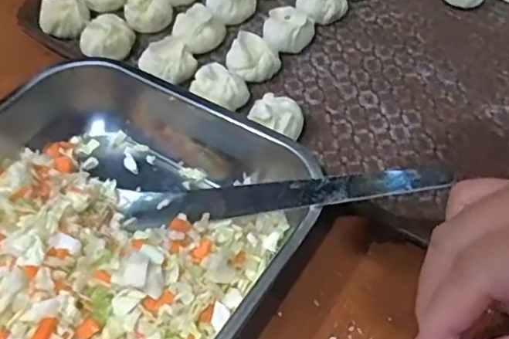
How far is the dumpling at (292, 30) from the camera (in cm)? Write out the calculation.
Edges: (262, 30), (315, 30)
Actual size ≈ 3.5 cm
Size in the image = 315 - 262 = 53 px
Focal length ≈ 580 px
Depth = focal length × actual size / size in the image = 580 × 3.5 / 53 = 38.3 cm
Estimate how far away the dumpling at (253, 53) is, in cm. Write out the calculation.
Edges: (232, 42), (276, 73)
Actual size ≈ 3.4 cm
Size in the image = √((276 - 232)² + (73 - 42)²) = 54 px
Depth = focal length × actual size / size in the image = 580 × 3.4 / 54 = 36.5 cm
